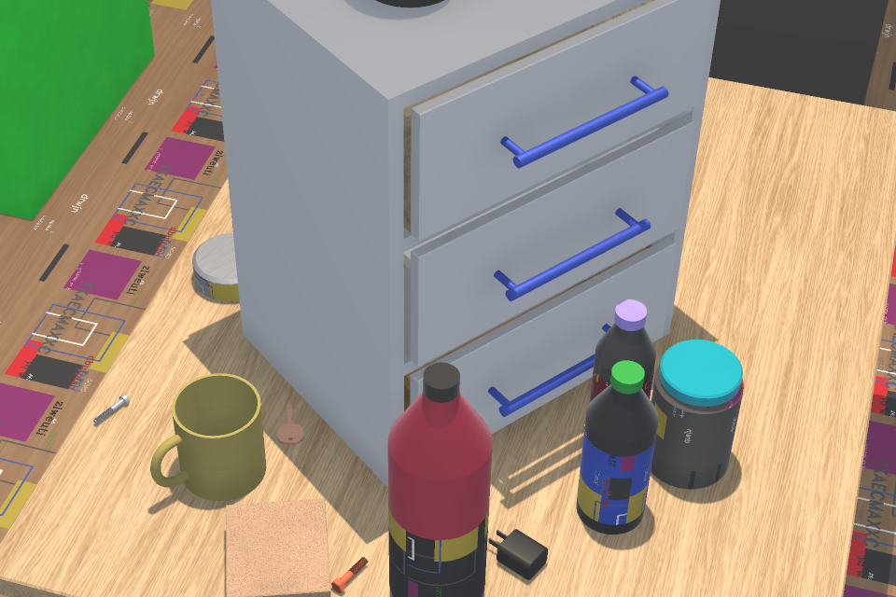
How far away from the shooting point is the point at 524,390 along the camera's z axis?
5.495 ft

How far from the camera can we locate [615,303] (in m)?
1.690

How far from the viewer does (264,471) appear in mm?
1659

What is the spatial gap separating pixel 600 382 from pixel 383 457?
22.6cm

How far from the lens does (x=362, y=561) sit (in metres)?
1.574

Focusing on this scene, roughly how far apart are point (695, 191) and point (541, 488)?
1.675 ft

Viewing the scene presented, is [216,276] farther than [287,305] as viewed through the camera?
Yes

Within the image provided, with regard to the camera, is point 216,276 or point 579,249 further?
point 216,276

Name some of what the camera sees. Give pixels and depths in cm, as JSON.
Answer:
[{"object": "mug", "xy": [216, 456], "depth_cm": 159.1}, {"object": "bolt", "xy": [348, 576], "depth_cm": 156.1}]

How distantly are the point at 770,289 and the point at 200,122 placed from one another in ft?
5.050

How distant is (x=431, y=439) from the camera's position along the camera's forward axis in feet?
4.425

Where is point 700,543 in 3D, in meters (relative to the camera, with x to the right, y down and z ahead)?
(0.245, 0.238, 1.609)

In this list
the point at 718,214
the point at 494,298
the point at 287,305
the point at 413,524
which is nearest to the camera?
the point at 413,524

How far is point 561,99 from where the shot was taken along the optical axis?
144.0cm

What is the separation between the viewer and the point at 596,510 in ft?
5.239

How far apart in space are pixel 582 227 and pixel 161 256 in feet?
4.667

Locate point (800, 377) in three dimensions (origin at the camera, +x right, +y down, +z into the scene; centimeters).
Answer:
(37.7, 8.4, 177.4)

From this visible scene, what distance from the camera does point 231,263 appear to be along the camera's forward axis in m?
1.838
